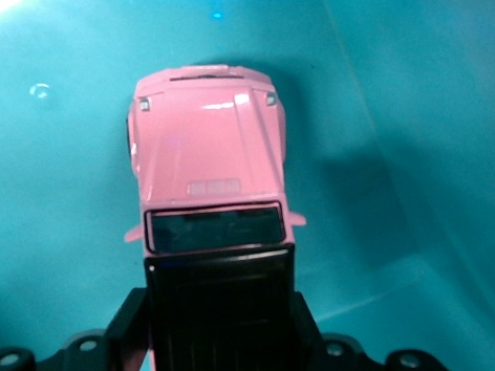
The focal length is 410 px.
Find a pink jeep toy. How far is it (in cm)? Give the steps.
Pixel: (206, 124)
Edges: (201, 66), (216, 248)
Size in pixels = √((216 - 201)² + (248 - 66)²) = 183 px
Actual size ≈ 6.4 cm
Depth = focal length × actual size / size in pixels = 410 × 6.4 / 183 = 14.3 cm
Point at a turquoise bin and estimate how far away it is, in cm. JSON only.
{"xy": [413, 38], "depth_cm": 11.5}
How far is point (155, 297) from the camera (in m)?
0.129
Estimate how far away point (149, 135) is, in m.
0.136
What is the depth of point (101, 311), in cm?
19.9
